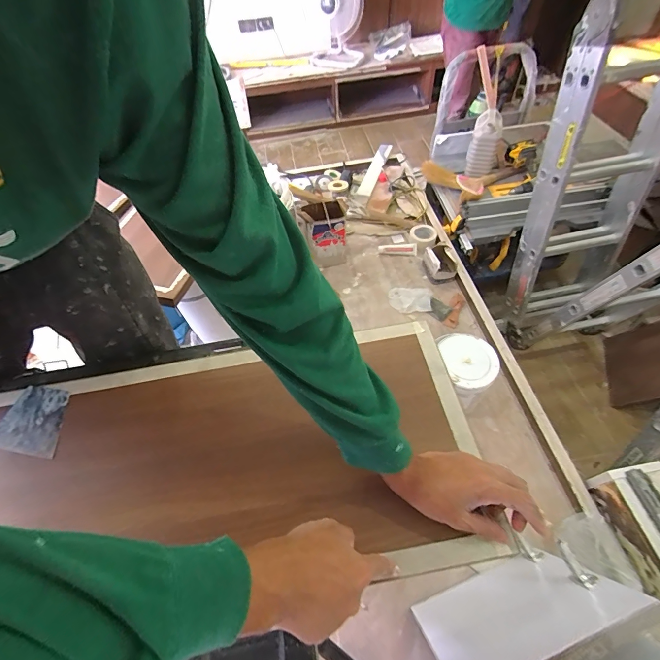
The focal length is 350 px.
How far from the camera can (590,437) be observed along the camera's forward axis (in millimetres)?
1263

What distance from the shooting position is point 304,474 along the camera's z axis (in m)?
0.458

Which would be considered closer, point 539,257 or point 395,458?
point 395,458

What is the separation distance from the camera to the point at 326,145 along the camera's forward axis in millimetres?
2458

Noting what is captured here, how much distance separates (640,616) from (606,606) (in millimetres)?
54

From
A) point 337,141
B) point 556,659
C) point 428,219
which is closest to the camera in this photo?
point 556,659

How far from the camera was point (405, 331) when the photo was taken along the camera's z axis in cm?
58.5

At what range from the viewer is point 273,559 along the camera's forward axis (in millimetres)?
261

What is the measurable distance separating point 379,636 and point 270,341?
2.751 feet

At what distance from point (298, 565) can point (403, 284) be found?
1239 mm

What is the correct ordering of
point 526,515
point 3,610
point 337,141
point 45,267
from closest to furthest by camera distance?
point 3,610 → point 526,515 → point 45,267 → point 337,141

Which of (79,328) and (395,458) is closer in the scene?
(395,458)

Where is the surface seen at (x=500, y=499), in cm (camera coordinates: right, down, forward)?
(17.8, 17.7, 37.0)

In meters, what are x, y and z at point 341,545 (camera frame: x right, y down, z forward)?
(0.010, 0.194, 0.317)

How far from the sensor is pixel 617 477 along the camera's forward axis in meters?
0.794

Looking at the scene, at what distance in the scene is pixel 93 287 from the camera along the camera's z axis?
1.649 feet

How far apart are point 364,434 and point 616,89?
5.203ft

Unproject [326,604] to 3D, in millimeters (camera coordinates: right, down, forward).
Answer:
(-3, 221, 285)

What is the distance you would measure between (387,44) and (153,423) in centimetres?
249.8

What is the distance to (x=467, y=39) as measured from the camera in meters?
1.333

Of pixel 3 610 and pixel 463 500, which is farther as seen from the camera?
pixel 463 500

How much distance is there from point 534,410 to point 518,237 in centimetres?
67.9

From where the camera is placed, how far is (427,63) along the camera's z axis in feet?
6.616
